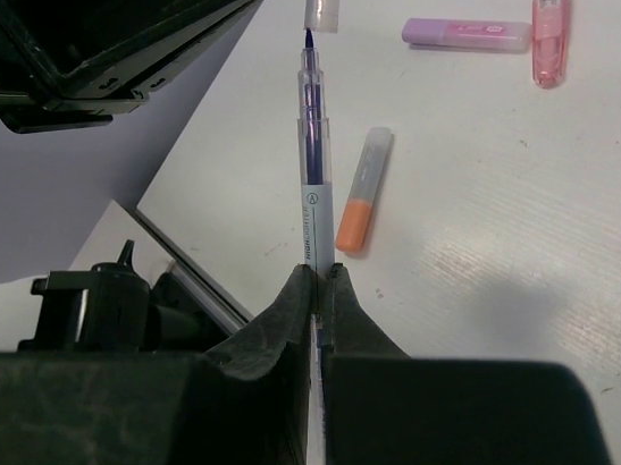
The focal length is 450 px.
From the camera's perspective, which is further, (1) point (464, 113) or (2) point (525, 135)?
(1) point (464, 113)

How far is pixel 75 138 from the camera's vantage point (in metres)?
0.581

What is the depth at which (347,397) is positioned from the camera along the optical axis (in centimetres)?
3.2

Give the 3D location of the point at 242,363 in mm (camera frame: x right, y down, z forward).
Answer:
(-11, 21, 74)

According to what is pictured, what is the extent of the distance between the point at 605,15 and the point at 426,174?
17.9 centimetres

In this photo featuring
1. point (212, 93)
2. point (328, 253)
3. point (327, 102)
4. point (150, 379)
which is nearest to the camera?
point (150, 379)

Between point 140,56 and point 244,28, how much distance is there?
592 mm

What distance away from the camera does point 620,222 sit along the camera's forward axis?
0.268m

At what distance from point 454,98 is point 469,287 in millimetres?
166

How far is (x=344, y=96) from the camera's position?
451 mm

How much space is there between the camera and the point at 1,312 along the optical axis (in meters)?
0.330

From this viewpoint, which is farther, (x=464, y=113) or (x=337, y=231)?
(x=337, y=231)

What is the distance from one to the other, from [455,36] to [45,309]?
392 millimetres

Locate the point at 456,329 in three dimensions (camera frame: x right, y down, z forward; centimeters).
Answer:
(10.3, 6.8, 30.8)

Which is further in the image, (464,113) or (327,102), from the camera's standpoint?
(327,102)

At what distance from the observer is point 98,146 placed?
1.978 feet

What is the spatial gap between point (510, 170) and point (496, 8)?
0.163m

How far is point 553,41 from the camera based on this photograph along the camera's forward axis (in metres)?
0.323

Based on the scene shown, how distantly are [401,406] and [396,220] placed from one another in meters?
0.342

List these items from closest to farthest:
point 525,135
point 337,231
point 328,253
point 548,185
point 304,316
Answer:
1. point 304,316
2. point 328,253
3. point 548,185
4. point 525,135
5. point 337,231

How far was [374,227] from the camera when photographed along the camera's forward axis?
0.378 meters

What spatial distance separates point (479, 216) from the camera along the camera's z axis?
1.066 ft

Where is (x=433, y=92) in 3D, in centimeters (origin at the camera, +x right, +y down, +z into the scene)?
(10.9, -12.5, 38.8)
